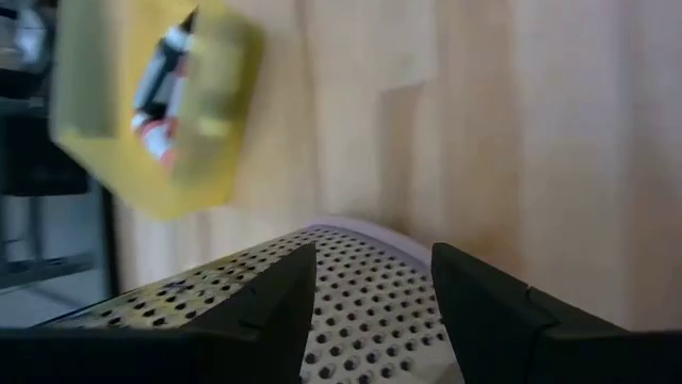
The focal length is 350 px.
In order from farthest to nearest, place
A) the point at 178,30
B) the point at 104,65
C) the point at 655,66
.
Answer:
1. the point at 104,65
2. the point at 178,30
3. the point at 655,66

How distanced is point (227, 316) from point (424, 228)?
0.560ft

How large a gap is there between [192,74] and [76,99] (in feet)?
0.833

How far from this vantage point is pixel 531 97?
180mm

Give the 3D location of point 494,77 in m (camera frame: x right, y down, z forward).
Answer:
(0.083, -0.065, 0.189)

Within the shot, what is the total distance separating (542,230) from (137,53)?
455 mm

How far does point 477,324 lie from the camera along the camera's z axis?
0.078 m

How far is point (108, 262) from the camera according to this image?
458 millimetres

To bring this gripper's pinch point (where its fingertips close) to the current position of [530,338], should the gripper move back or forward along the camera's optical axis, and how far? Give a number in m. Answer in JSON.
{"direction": "back", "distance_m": 0.049}

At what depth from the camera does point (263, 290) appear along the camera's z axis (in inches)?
2.85

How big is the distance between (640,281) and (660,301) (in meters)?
0.011

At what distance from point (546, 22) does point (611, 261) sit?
0.123 metres

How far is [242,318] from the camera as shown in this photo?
0.061 meters

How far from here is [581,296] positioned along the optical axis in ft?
0.564

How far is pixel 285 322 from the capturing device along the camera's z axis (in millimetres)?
70

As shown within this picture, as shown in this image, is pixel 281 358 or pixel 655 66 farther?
pixel 655 66

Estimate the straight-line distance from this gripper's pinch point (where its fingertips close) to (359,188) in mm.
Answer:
135

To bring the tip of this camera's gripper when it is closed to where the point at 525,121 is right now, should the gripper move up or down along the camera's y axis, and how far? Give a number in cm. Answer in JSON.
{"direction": "up", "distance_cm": 5.8}

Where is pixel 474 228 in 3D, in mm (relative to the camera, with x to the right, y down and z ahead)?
(76, 19, 199)

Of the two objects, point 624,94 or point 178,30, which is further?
point 178,30

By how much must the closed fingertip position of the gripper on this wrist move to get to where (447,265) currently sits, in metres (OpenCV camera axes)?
(0.018, 0.000, -0.016)

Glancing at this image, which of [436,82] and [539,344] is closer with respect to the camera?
[539,344]

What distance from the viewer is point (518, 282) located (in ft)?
0.256

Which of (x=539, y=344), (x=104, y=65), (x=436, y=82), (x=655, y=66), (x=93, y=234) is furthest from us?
(x=93, y=234)

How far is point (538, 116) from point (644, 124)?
4.3cm

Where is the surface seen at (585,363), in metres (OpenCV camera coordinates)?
(0.035, 0.024, 0.049)

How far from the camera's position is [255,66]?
0.292 metres
